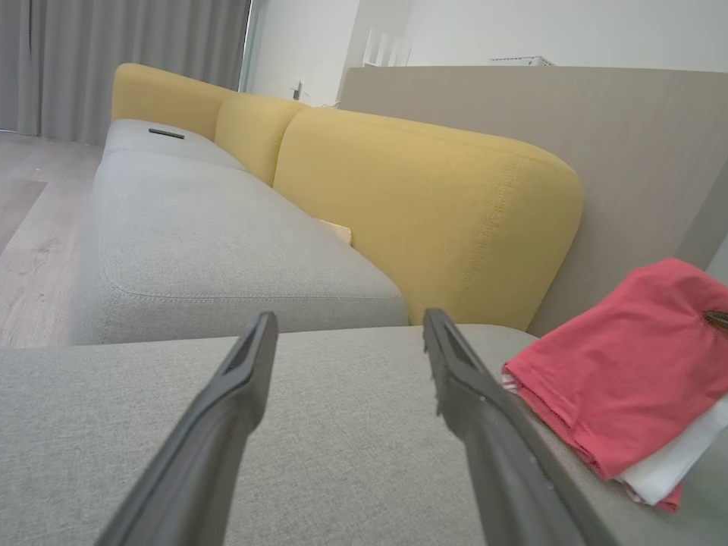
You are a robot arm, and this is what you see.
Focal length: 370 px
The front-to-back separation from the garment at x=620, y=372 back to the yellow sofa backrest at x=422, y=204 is 47.5 cm.
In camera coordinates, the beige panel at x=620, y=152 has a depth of 78.4 cm.
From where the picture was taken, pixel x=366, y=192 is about 99.4 cm away.
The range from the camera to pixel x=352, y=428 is 28.6 cm.
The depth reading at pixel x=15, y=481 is 17.6 cm.
